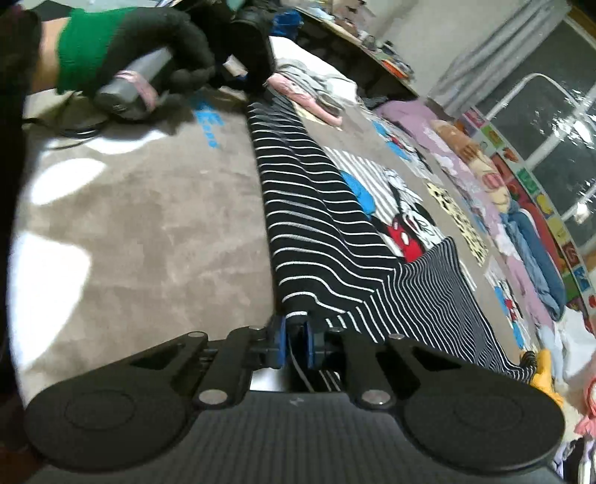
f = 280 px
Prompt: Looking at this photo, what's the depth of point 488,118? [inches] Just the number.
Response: 50

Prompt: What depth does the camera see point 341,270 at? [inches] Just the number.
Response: 8

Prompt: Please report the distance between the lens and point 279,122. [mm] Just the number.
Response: 302

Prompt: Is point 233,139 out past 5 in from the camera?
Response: Yes

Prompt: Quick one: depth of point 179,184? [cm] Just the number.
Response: 18

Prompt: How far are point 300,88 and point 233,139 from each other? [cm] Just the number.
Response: 26

